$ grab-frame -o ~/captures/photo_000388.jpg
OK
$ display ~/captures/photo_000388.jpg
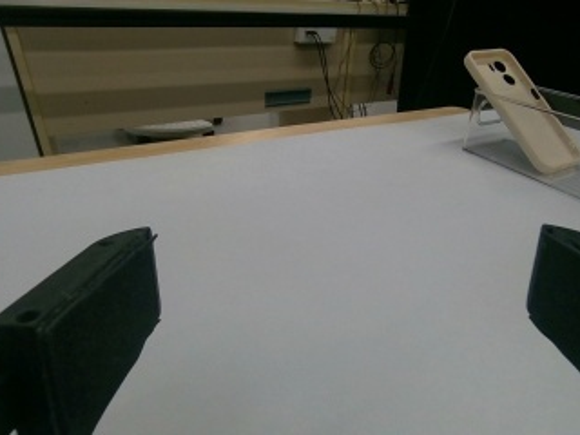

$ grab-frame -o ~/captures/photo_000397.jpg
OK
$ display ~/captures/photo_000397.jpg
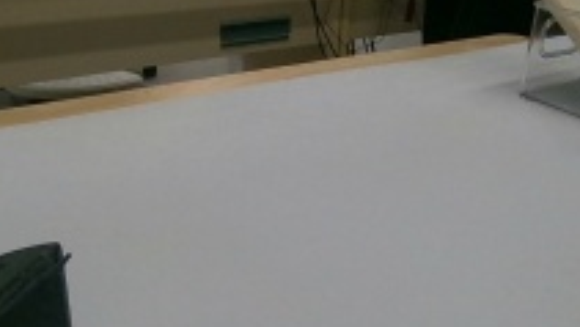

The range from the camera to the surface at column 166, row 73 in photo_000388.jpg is 1.37 meters.
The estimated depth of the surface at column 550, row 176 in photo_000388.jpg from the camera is 0.41 meters.
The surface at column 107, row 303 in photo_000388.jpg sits 0.07 meters from the camera.
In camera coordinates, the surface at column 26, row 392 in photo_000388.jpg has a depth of 0.06 meters.
